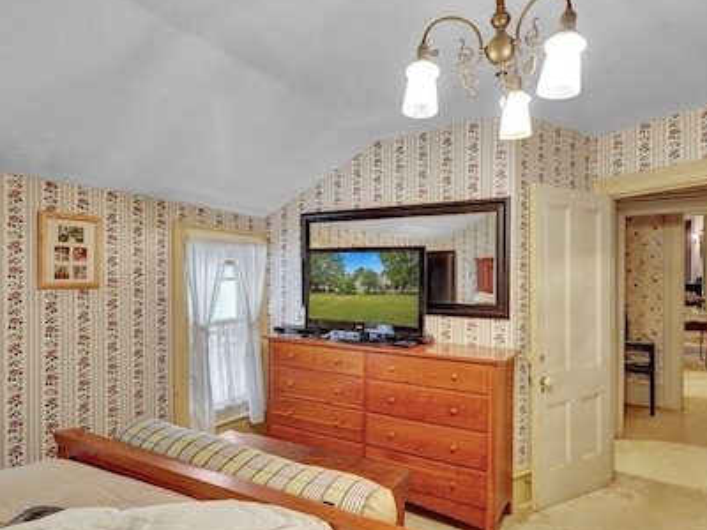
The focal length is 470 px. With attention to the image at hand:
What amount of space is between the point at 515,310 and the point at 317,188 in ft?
5.83

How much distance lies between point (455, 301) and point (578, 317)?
30.3 inches

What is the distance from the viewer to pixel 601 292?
9.98ft

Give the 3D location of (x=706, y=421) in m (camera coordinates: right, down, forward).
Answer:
(3.30, 1.47, 4.34)

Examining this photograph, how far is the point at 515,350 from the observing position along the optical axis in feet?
9.08

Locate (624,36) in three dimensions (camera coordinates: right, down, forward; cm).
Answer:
(112, -94, 196)

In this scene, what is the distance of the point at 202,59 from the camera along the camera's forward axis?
2.16 m

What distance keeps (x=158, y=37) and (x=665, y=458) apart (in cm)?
425

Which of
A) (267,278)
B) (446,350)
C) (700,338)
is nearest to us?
(446,350)

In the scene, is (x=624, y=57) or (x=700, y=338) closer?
(x=624, y=57)

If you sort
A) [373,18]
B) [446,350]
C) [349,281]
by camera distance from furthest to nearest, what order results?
[349,281], [446,350], [373,18]

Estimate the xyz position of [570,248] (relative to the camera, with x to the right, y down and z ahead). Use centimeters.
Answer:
(134, -10, 289)

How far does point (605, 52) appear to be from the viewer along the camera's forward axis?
208 cm

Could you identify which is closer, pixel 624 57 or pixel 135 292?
pixel 624 57

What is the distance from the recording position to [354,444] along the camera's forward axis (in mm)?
2907

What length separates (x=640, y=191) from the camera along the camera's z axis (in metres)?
2.99

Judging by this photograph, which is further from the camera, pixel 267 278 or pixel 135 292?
pixel 267 278

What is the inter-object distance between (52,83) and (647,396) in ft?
18.1

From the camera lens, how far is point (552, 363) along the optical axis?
2.79 metres

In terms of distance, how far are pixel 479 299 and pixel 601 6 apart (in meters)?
1.68

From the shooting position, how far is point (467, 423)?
2.51m

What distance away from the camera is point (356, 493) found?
144 cm

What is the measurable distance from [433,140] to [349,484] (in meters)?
2.34
